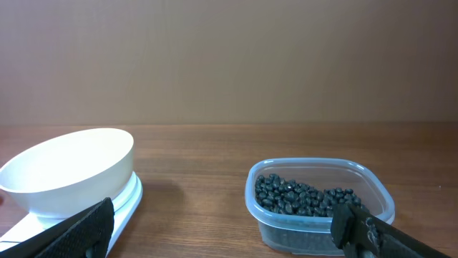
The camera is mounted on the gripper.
How far would my fingertips travel in a straight line to get to the scale near (x=32, y=225)? -> 359 millimeters
tool tip to the bowl near (x=72, y=171), distance please -> 369 millimeters
